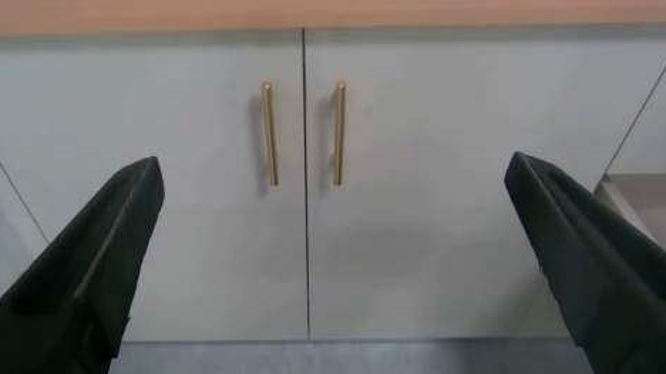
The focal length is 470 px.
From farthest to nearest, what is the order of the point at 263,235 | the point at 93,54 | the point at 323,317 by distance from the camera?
the point at 323,317 > the point at 263,235 > the point at 93,54

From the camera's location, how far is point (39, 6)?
0.45 m

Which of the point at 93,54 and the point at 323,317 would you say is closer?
the point at 93,54

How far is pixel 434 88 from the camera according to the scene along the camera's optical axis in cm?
51.9

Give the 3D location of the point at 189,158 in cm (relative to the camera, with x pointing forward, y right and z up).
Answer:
(57.2, -18.1, 3.7)

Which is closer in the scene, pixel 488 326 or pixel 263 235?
pixel 263 235

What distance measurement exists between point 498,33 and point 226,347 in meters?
0.82

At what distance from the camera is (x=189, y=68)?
0.48 meters

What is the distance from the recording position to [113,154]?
1.839 ft

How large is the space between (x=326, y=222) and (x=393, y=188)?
112 millimetres

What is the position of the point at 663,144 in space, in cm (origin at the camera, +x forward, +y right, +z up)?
(60.3, 41.2, 5.3)

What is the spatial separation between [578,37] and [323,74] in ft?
0.86

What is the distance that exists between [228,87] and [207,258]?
321mm

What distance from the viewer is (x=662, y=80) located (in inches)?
21.00

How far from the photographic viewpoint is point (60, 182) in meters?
0.59

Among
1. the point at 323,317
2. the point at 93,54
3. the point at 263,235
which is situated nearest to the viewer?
the point at 93,54

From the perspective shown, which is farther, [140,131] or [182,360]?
[182,360]

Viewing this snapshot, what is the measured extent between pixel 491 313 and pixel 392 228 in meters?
0.33

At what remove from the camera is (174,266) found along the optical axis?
0.73 meters

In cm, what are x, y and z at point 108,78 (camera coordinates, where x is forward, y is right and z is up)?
(48.6, -24.4, 11.8)

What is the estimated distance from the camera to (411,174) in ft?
2.00

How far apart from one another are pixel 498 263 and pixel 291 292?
34.6cm

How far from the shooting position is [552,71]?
51.4cm
